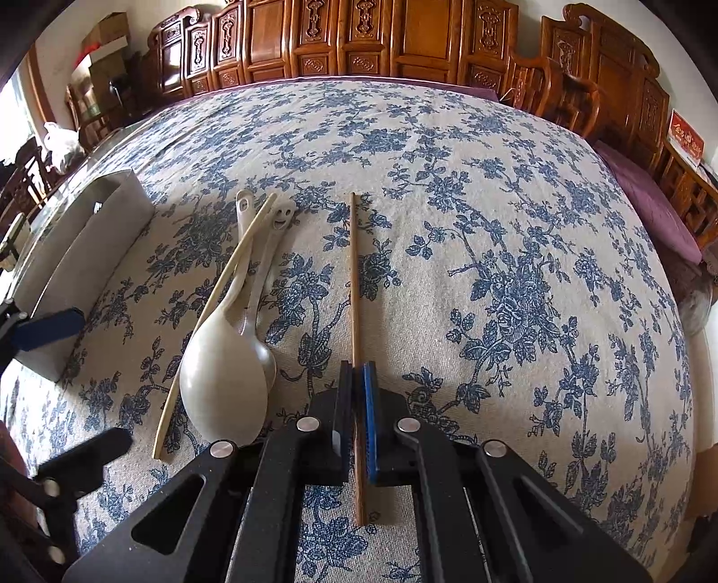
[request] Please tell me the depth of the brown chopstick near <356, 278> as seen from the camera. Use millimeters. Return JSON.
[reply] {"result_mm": 158}
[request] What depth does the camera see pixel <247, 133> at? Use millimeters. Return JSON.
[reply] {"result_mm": 291}
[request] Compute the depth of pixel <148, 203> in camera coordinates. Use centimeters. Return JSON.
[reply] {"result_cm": 20}
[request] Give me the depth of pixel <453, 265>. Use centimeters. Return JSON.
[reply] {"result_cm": 16}
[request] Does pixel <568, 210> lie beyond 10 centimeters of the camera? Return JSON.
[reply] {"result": true}
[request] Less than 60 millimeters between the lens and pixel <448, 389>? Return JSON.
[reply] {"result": false}
